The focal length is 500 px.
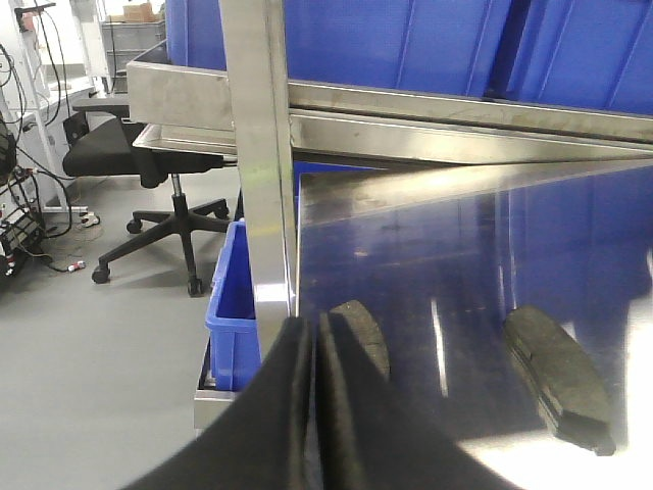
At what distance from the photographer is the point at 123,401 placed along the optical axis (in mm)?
1365

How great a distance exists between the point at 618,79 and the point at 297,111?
1.439 feet

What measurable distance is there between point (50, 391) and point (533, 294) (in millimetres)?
1417

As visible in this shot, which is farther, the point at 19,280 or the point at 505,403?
the point at 19,280

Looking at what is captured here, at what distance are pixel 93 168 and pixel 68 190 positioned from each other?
89.0cm

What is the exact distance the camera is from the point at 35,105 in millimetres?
2013

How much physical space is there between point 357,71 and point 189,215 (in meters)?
1.320

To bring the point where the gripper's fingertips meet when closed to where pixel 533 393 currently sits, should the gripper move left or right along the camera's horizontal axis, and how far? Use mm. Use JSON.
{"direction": "right", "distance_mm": 132}

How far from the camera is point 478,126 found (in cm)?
65.3

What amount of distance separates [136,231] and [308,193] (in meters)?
1.772

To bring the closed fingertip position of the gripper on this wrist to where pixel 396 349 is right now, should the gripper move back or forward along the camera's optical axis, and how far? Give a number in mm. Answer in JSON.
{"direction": "forward", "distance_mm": 223}

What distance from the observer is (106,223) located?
2251mm

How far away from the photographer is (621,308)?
37.1cm

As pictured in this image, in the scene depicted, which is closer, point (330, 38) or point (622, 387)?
point (622, 387)

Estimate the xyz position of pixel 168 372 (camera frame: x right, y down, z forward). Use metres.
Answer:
(-0.417, 0.429, 1.452)

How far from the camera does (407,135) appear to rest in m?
0.612

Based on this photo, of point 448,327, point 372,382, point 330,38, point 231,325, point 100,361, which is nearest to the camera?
point 372,382

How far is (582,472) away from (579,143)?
18.80 inches

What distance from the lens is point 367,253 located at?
0.455m

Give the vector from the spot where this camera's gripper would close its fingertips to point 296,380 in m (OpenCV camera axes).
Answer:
(-0.003, -0.002, -0.032)

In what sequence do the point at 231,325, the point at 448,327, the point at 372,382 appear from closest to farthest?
the point at 372,382 < the point at 448,327 < the point at 231,325

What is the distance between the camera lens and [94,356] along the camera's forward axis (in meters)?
1.522

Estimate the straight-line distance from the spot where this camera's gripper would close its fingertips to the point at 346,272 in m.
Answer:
0.311

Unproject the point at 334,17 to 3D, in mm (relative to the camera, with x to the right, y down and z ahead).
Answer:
(26, -268, 662)

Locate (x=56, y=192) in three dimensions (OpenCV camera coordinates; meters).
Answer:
(-1.120, -0.132, 2.205)

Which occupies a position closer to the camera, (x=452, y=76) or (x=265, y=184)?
(x=265, y=184)

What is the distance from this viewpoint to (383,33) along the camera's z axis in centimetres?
67.5
